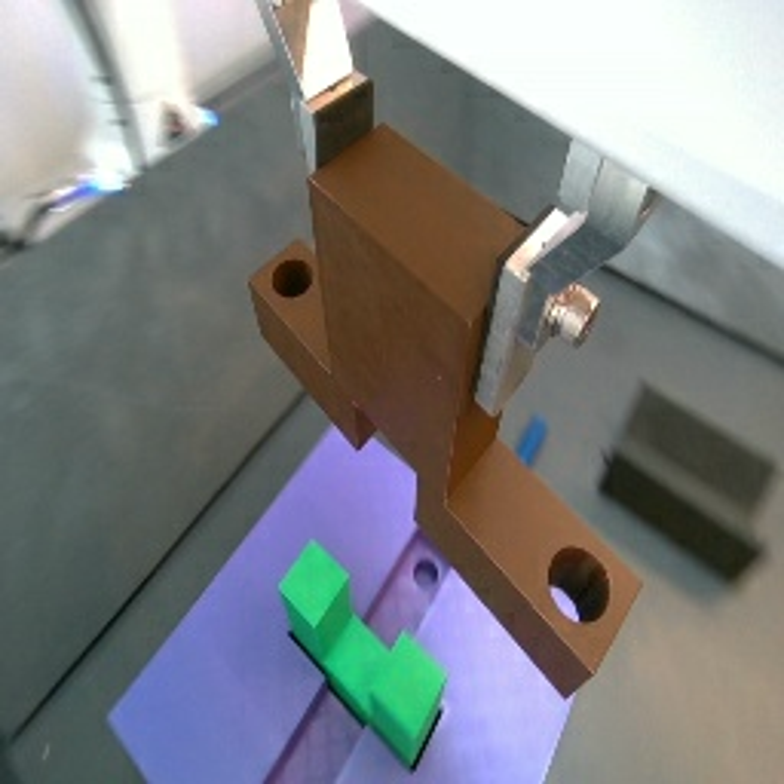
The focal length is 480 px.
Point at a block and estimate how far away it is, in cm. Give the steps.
Pixel: (405, 696)
Opposite edges: (386, 739), (428, 654)
Size in the image = √((428 − 386)² + (739 − 654)²) = 95 px
True size ≈ 5.1 cm
Depth = focal length × true size / size in the image = 480 × 5.1 / 95 = 25.8 cm
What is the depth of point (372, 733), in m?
0.293
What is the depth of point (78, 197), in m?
0.601
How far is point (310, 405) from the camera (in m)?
0.489
